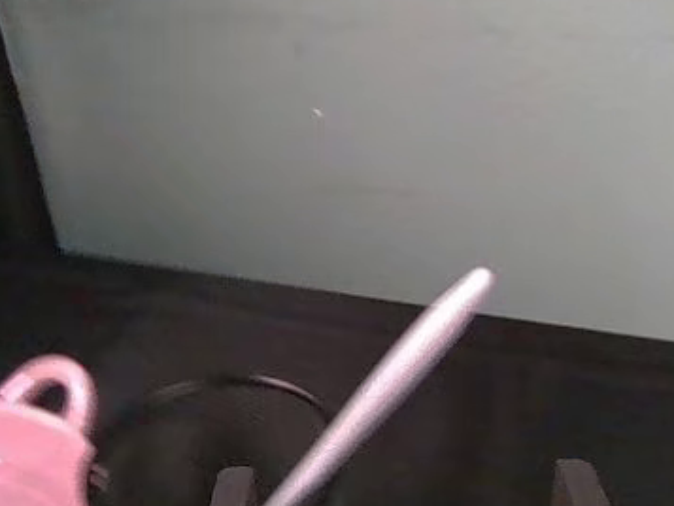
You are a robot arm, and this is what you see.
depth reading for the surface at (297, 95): 83.7 cm
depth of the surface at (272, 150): 88.2 cm
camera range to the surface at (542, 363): 45.6 cm
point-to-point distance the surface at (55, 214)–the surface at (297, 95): 43.9 cm
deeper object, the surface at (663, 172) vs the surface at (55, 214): the surface at (55, 214)
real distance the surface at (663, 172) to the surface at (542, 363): 37.2 cm
